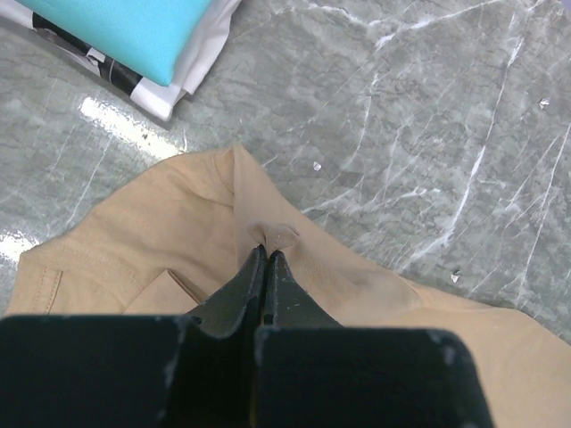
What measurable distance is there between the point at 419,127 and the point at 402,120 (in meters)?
0.018

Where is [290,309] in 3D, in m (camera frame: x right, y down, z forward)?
(0.001, 0.022, 0.084)

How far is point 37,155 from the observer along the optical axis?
0.219m

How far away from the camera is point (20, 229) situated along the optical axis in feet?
0.723

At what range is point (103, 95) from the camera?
22.8 cm

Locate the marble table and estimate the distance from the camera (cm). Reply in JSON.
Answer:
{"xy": [419, 116], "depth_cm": 30.3}

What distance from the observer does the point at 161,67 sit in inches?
6.97

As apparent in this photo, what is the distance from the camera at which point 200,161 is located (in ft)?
0.817

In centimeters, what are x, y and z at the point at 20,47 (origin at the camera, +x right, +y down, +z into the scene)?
(-16.2, -10.3, 21.2)

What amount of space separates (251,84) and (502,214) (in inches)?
10.75

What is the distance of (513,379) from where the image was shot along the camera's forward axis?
36.8cm

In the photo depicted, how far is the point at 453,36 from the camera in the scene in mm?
306

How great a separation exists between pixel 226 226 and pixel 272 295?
16.8cm

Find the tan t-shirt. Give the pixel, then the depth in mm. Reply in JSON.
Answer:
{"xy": [152, 223], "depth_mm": 242}

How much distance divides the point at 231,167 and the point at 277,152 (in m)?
0.042

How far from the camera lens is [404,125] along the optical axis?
0.299 metres

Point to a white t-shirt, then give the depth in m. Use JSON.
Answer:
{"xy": [203, 49], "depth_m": 0.223}

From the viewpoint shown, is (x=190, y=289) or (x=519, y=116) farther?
(x=519, y=116)

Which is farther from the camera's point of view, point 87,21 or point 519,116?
point 519,116

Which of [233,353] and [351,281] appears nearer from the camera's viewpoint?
[233,353]
